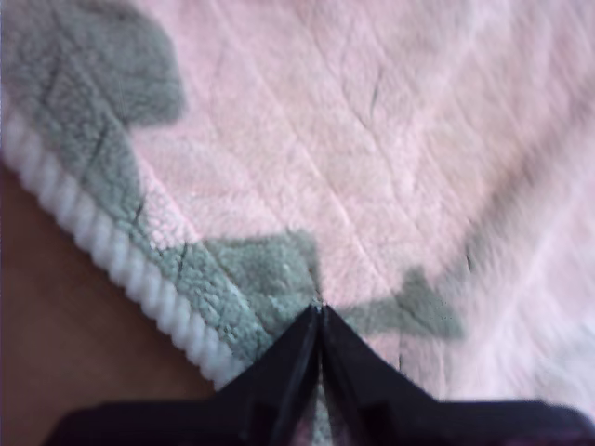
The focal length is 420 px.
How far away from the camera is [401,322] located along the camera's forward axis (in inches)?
5.69

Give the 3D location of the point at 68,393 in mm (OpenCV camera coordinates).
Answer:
(-59, 42, 107)

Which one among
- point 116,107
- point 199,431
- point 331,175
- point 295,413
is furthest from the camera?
point 331,175

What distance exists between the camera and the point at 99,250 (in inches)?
4.24

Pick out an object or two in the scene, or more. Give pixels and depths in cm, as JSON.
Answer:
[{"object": "hem", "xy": [112, 255], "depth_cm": 10.9}]

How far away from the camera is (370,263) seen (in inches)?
5.49

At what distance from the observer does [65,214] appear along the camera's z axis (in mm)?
105

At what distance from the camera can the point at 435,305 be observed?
0.151 metres

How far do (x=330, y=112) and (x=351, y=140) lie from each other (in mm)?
11

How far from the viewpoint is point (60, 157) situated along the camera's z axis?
104 mm

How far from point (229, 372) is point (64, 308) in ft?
0.151

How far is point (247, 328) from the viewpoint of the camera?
4.78 inches

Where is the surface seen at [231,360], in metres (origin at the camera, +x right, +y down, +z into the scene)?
(-0.021, 0.037, 0.120)

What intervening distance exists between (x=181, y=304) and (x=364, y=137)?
7.7cm

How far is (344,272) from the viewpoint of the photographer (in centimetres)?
13.5

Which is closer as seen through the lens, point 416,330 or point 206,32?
point 206,32

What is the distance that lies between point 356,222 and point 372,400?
6.9 centimetres

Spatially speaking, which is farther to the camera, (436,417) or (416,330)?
(416,330)
